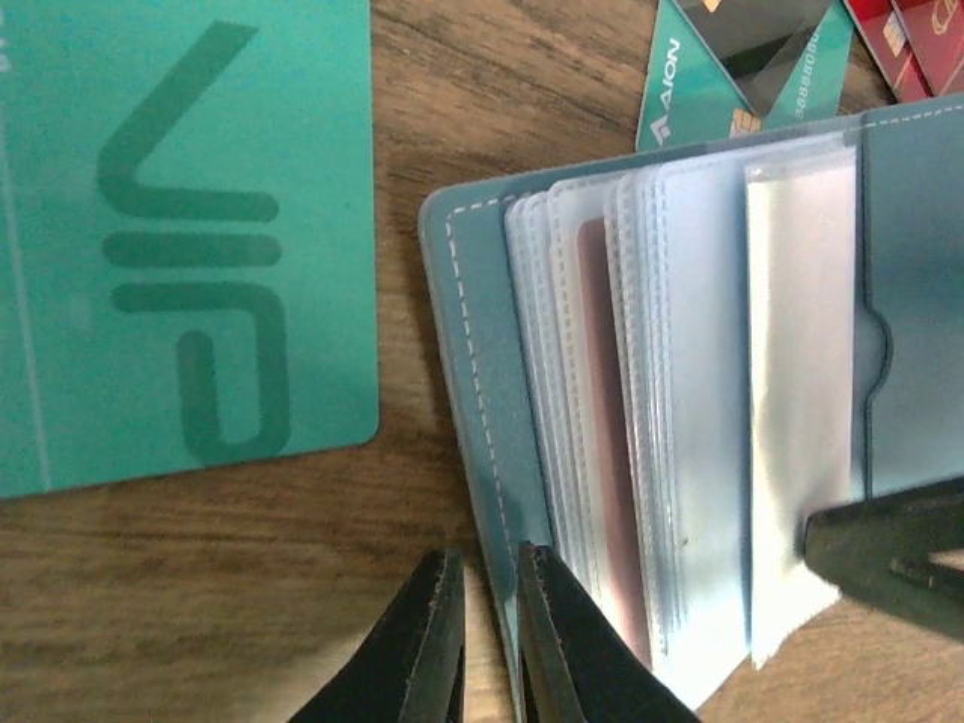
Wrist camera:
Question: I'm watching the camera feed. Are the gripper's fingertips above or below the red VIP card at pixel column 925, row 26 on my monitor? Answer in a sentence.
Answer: In the image, the gripper's fingertips are below the red VIP card at pixel column 925, row 26.

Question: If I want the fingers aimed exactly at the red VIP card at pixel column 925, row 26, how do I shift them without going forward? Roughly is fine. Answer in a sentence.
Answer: To face the red VIP card at pixel column 925, row 26 head-on, the hand should translate 10 cm right and 9 cm up.

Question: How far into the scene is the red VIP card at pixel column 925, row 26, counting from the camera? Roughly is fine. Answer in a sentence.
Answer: Along the camera's viewing axis, the red VIP card at pixel column 925, row 26 is 14 cm out.

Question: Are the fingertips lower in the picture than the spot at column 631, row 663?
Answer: No.

